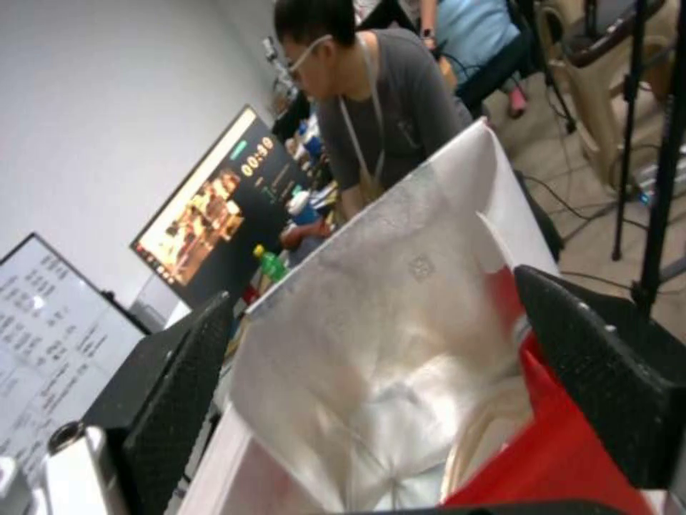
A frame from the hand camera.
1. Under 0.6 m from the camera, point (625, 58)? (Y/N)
N
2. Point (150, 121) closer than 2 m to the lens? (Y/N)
N
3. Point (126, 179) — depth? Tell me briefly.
Roughly 2.79 m from the viewpoint.
